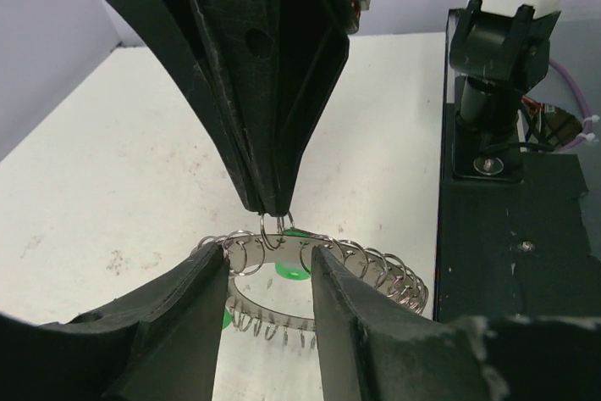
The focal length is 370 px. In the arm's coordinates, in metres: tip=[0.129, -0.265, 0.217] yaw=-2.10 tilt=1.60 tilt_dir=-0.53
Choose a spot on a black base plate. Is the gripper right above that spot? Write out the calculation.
Black base plate: pixel (515, 254)
Where the gripper would land: (318, 391)
Offset right in the picture ≈ 0.193 m
Offset up in the picture ≈ 0.112 m
Picture right, in the arm's axes = (cos(yaw), sin(yaw)) = (cos(-2.10), sin(-2.10)) = (-0.505, -0.863)
Picture up, in the arm's axes = (-sin(yaw), cos(yaw)) = (0.863, -0.505)
Move = offset right × picture right + offset up × picture up = 0.193 × (-0.505, -0.863) + 0.112 × (0.863, -0.505) = (-0.001, -0.223) m
Target = tip + move = (0.129, -0.265) + (-0.001, -0.223) = (0.128, -0.488) m
Distance to move = √((-0.001)² + (-0.223)²) = 0.223 m
Lined up (within 0.02 m)? 0.223 ≥ 0.02, so no
